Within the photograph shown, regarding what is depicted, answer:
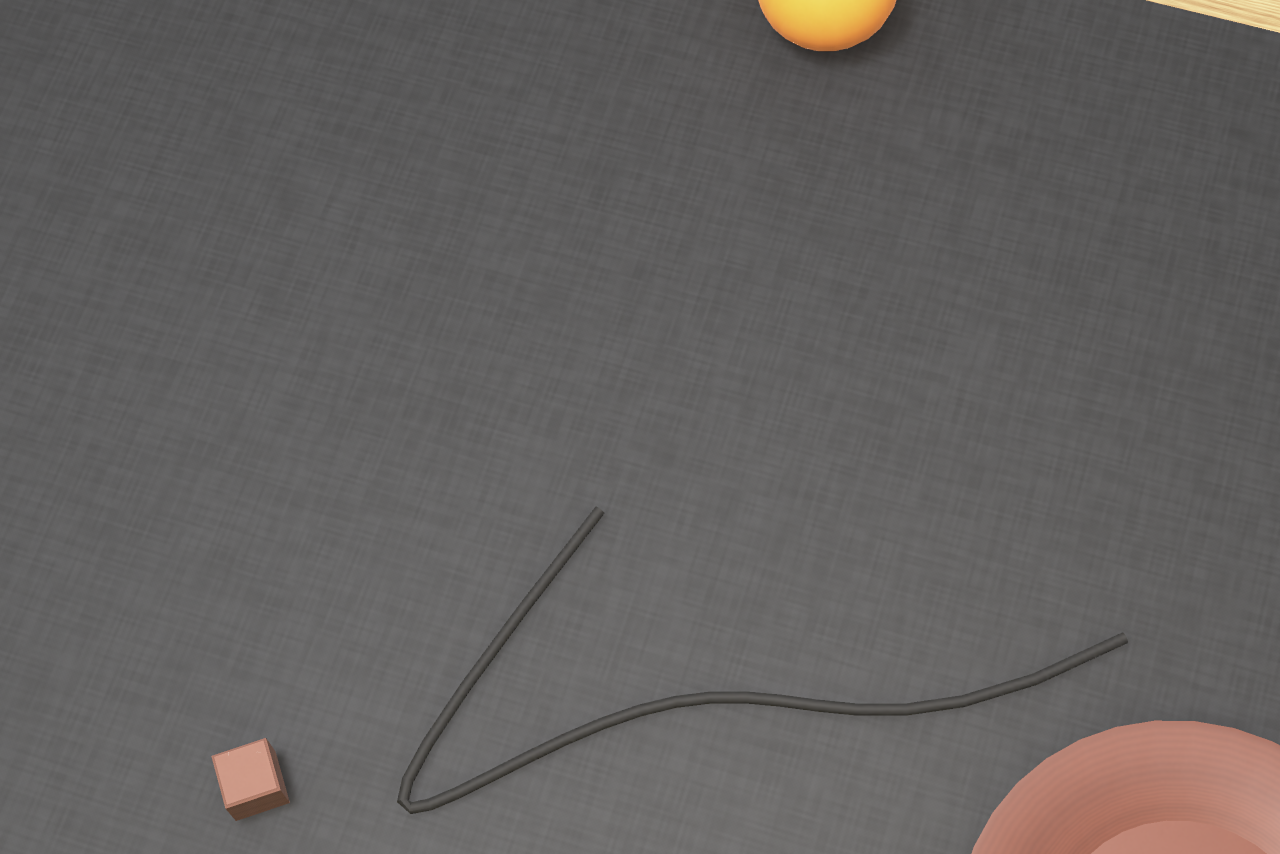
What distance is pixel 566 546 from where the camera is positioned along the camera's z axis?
1.158 metres

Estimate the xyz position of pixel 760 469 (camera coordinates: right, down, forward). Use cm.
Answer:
(6.3, 2.2, 117.7)

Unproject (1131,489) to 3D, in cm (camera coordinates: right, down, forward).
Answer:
(25.3, 3.2, 116.4)

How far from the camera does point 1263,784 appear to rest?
3.571 ft

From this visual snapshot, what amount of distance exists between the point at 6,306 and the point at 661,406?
36.2 cm

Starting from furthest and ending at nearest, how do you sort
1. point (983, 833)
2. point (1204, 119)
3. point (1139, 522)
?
point (1204, 119), point (1139, 522), point (983, 833)

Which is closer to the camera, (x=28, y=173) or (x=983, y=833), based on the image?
(x=983, y=833)

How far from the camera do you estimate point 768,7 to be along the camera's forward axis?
4.068 feet

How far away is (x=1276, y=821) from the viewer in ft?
3.555

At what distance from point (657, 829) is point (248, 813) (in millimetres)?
200

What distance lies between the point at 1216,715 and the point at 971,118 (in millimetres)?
358

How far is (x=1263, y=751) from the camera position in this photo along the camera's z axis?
109.2 centimetres

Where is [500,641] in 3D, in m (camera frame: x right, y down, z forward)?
(-0.070, 0.108, 1.139)

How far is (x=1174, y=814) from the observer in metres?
1.091

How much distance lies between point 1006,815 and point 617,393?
29.9cm

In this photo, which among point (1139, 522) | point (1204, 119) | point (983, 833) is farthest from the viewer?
point (1204, 119)

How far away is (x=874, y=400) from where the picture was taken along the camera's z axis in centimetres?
119.0

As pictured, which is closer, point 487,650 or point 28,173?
point 487,650

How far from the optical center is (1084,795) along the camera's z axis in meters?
1.090

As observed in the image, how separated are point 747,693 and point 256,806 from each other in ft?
0.809

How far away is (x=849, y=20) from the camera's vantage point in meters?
1.226

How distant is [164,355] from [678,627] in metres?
0.317

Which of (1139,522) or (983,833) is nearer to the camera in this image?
(983,833)
